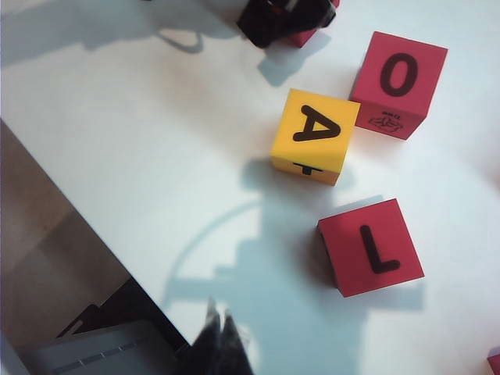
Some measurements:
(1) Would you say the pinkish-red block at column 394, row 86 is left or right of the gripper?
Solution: right
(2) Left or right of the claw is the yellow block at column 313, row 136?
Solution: right
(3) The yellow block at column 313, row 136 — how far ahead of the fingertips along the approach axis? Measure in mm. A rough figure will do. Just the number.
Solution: 162
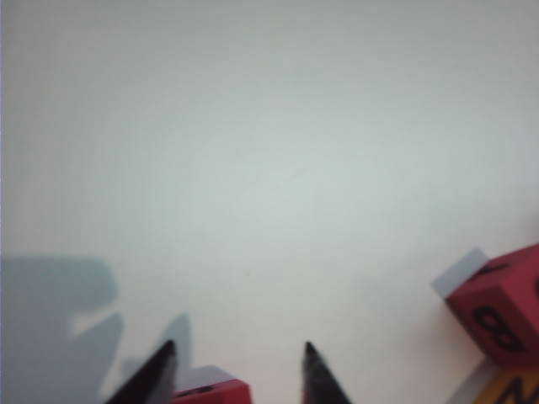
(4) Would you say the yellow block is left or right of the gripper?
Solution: right
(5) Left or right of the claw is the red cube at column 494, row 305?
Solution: right
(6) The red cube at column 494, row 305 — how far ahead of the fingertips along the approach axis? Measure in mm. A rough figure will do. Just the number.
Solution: 102
